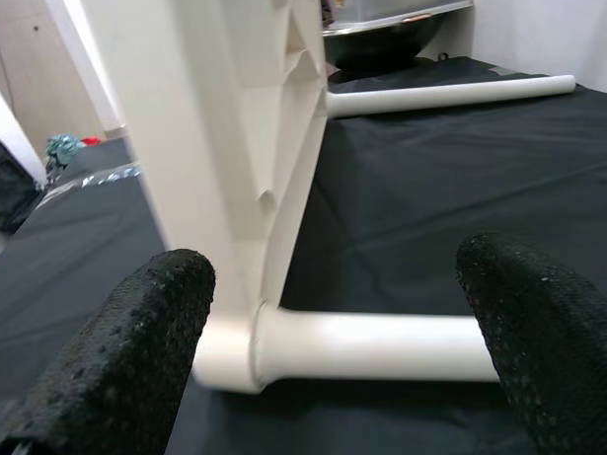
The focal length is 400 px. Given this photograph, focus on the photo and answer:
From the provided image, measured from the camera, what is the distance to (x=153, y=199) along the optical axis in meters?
0.182

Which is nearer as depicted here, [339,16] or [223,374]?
[223,374]

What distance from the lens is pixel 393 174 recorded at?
467 millimetres

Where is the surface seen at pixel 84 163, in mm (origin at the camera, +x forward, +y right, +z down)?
(669, -361, -106)

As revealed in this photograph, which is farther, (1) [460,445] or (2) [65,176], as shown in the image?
(2) [65,176]

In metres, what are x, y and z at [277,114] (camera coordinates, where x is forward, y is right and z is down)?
(0.294, -0.018, -0.082)

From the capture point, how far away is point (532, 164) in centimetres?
43.6

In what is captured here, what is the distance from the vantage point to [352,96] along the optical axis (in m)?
0.618

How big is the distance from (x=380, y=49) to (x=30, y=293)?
81.9 cm

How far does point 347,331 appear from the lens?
0.219 metres

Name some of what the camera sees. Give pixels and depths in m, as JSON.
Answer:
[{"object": "corner socket", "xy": [233, 350], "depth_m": 0.218}]

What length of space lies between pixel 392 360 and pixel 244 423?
9.3cm

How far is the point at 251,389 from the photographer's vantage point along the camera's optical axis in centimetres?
22.4

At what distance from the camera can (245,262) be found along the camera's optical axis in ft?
0.704

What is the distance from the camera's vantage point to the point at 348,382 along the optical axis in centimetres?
24.1

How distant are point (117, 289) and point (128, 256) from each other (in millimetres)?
359

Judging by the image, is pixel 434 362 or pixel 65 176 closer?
pixel 434 362

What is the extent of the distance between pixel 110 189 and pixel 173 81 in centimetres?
46.2
